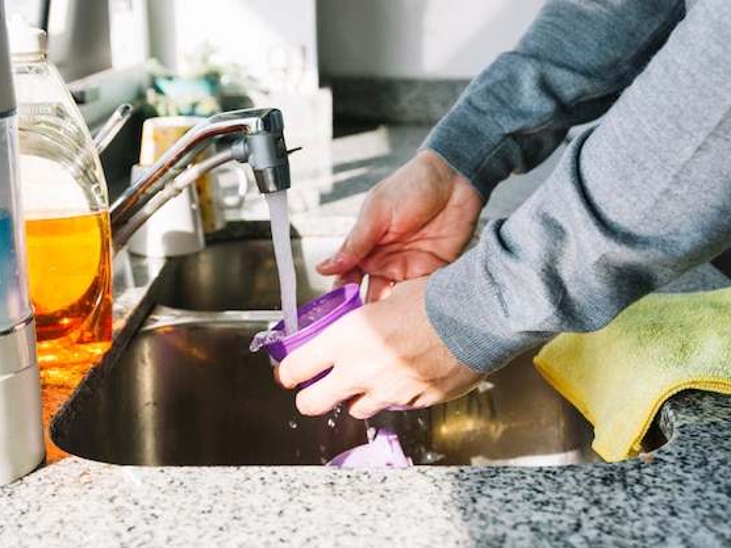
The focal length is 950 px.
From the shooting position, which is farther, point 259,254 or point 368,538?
point 259,254

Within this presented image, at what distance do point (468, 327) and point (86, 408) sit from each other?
1.24 feet

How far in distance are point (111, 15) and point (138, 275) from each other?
1.07 m

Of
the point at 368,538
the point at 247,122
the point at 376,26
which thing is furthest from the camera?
the point at 376,26

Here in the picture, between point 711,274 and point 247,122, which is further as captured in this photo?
point 711,274

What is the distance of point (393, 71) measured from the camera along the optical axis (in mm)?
2720

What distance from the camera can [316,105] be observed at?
93.2 inches

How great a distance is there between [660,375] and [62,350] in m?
0.55

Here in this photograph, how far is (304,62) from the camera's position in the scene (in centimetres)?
238

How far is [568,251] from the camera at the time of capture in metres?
0.71

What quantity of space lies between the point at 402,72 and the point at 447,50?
141 millimetres

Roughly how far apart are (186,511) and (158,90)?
173 cm

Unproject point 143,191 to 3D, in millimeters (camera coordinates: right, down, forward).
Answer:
(-236, -88, 1009)

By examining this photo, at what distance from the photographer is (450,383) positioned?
2.70 feet

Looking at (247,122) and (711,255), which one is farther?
(247,122)

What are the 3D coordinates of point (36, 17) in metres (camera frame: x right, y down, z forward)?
(-0.62, -0.49, 1.79)

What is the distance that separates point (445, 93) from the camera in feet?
8.83

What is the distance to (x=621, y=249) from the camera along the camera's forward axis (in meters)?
0.68

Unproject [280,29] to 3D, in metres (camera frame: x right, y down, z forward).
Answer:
(-0.21, -0.61, 2.36)

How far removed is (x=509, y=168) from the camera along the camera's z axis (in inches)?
46.3

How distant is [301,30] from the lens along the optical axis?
7.77ft

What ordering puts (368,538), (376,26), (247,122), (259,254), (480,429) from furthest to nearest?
(376,26)
(259,254)
(480,429)
(247,122)
(368,538)

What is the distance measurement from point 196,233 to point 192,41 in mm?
1119
